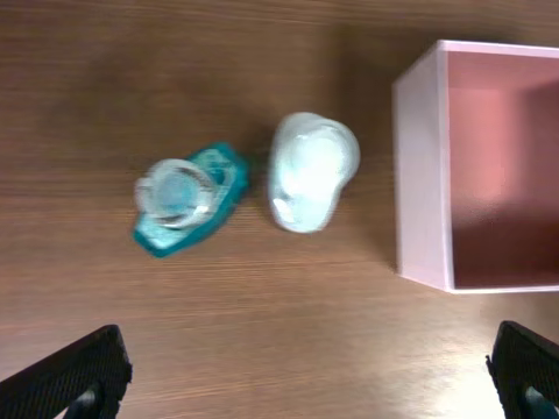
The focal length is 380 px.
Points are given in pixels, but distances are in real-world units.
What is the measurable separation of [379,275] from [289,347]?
0.350 ft

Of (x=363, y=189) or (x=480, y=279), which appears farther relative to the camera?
(x=363, y=189)

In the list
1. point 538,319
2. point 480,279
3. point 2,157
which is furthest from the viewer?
point 538,319

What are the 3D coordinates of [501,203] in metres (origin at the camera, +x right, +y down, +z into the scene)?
(0.226, -0.007, 0.365)

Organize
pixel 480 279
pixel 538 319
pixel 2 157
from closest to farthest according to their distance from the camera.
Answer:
pixel 480 279 < pixel 2 157 < pixel 538 319

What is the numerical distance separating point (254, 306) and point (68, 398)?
0.27 metres

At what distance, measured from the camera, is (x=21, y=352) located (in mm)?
329

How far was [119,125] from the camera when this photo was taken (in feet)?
1.12

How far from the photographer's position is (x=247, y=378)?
341mm

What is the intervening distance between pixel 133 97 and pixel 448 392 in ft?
1.33

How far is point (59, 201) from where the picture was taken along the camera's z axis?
1.102ft

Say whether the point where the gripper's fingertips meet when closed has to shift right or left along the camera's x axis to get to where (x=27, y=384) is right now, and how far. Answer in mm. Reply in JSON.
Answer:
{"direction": "left", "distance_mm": 51}

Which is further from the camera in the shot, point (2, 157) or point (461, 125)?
point (461, 125)

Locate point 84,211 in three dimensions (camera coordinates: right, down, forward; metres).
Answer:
(-0.165, 0.002, 0.337)

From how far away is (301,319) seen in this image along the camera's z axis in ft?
1.14

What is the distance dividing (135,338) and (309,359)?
0.503ft

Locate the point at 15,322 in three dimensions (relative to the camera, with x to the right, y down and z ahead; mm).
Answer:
(-216, 94, 329)

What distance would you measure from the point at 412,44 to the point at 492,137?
0.12 m

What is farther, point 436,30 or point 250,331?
point 436,30

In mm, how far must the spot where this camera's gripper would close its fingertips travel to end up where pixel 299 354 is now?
269

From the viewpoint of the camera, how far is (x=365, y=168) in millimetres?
357

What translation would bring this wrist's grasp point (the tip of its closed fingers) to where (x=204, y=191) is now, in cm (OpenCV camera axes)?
(-4.1, -4.2, 8.0)

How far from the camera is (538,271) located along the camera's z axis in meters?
0.36

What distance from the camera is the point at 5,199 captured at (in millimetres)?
333

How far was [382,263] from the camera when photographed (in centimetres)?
35.4

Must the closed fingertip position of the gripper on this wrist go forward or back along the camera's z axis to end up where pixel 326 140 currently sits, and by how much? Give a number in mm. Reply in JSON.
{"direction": "forward", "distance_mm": 92}

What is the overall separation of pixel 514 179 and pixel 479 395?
220 mm
